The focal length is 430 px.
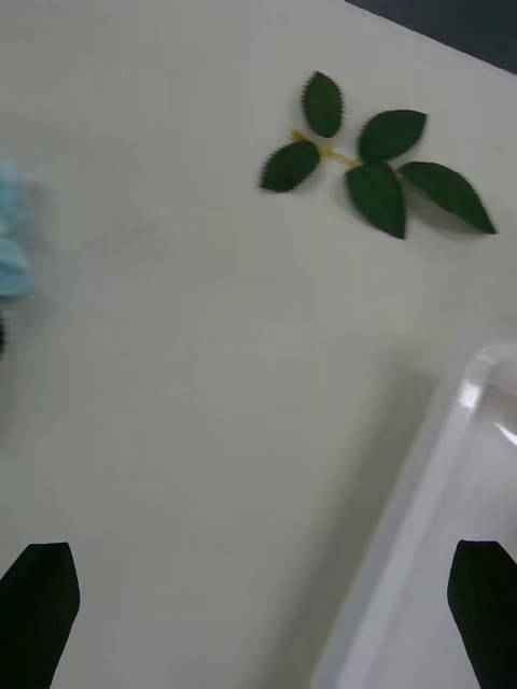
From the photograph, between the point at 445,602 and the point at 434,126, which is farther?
the point at 434,126

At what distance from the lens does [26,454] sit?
245mm

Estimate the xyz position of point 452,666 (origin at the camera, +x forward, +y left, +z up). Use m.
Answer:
(0.225, -0.107, -0.172)

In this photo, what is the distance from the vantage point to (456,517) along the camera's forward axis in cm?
24.1

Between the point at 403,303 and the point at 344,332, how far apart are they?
4.3 centimetres

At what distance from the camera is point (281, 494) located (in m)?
0.244

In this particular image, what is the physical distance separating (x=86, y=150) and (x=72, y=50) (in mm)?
81

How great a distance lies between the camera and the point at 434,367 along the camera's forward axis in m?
0.260

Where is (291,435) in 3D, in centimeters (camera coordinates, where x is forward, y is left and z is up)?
(25.1, -2.3, -5.3)

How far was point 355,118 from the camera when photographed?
0.292 meters

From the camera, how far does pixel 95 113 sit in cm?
28.8

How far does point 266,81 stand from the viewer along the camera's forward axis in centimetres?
29.6

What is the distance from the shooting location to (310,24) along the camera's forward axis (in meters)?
0.305

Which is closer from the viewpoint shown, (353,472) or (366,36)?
(353,472)

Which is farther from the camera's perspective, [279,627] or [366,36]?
[366,36]

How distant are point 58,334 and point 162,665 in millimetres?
196

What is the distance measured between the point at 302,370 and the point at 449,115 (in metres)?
0.211

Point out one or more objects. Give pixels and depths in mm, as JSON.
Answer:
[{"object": "loose green leaf sprig", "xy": [367, 163], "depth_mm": 282}]
